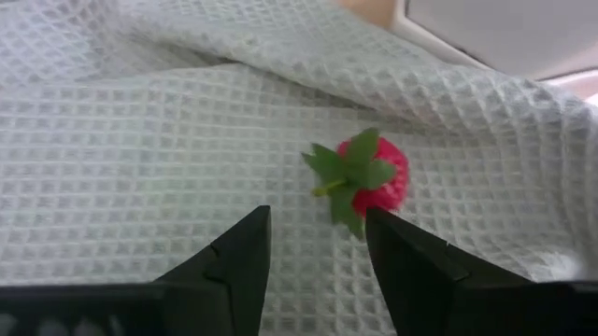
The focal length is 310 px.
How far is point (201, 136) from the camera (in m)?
0.137
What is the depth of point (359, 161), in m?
0.112
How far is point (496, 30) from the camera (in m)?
0.129
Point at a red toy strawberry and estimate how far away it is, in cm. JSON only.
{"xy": [362, 172], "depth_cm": 11.0}
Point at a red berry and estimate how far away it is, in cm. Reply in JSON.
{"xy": [385, 197], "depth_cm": 11.0}
